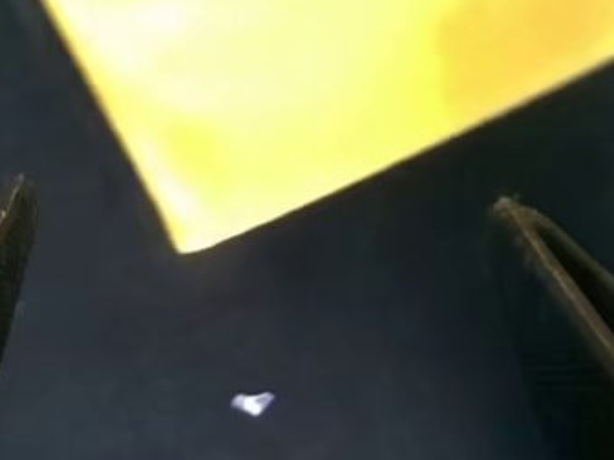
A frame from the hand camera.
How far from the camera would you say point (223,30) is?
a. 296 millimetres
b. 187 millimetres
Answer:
b. 187 millimetres
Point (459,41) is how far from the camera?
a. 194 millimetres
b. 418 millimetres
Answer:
a. 194 millimetres
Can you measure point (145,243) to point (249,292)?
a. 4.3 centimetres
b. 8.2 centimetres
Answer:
a. 4.3 centimetres
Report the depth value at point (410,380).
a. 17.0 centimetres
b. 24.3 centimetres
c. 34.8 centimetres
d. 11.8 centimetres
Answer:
b. 24.3 centimetres
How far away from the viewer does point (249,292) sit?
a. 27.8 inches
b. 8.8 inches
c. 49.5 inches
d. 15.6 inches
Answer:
b. 8.8 inches
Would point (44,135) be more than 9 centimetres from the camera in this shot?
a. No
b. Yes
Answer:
b. Yes
